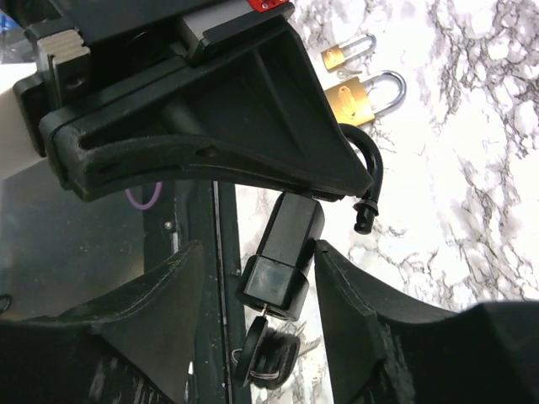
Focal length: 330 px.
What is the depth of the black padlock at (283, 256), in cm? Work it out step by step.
Real size ~ 4.8 cm
Opposite edges: (265, 309), (304, 197)
Size in the image = sqrt((304 - 265)**2 + (309 - 197)**2) = 119 px
Depth = focal length * real size / size in the image = 330 * 4.8 / 119 = 13.3 cm
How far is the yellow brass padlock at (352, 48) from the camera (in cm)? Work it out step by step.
Real size ~ 7.6 cm
Opposite edges: (324, 62), (375, 37)
Size in the image = sqrt((375 - 324)**2 + (62 - 37)**2) = 57 px
Depth = focal length * real size / size in the image = 330 * 7.6 / 57 = 44.0 cm
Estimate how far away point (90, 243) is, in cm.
55.4
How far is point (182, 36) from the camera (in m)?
0.108
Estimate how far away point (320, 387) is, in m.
0.393
